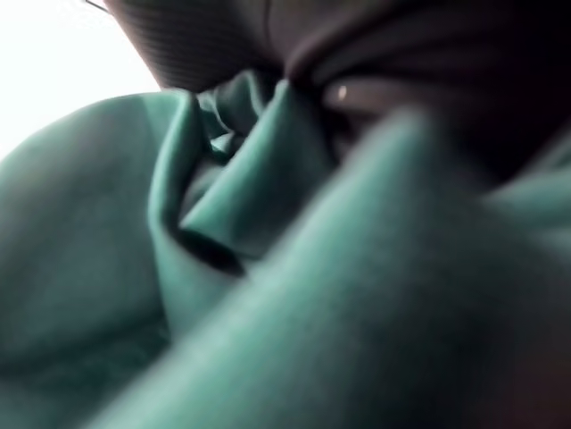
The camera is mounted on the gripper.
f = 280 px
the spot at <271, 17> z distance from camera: 3.0 in
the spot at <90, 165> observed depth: 3.3 in
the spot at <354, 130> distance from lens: 2.7 in
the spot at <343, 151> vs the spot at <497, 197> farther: the spot at <343, 151>
